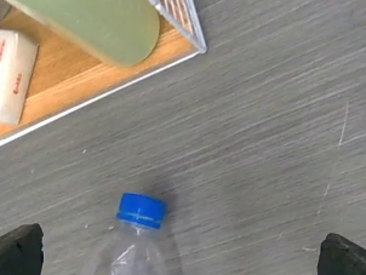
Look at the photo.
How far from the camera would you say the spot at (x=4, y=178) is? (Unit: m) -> Looks like 0.393 m.
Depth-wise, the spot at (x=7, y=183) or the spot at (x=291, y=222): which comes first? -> The spot at (x=291, y=222) is in front.
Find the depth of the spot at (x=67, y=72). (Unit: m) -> Maybe 0.372 m.
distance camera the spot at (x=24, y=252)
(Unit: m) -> Roughly 0.133 m from the viewpoint.
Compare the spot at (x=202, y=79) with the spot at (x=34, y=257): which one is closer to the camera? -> It looks like the spot at (x=34, y=257) is nearer.
